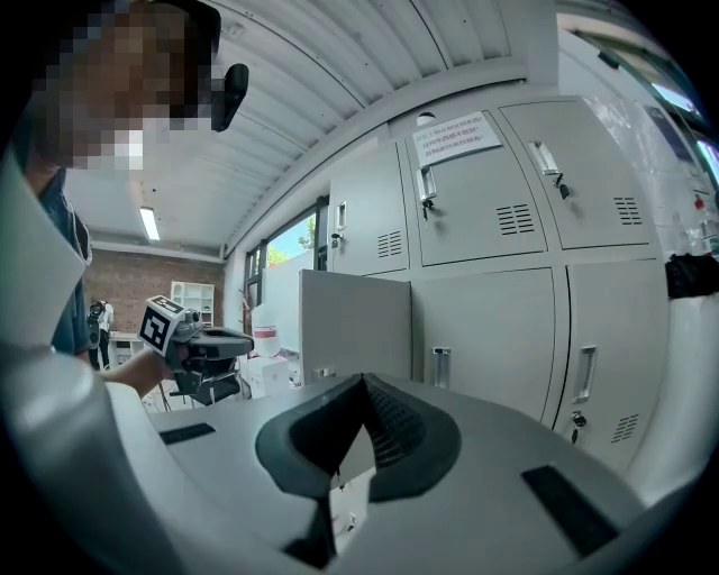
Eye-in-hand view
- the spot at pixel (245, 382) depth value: 215 centimetres
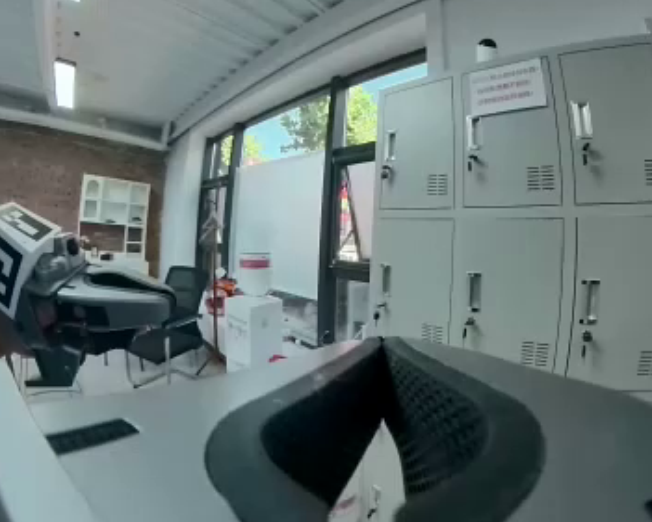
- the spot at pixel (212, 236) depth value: 332 centimetres
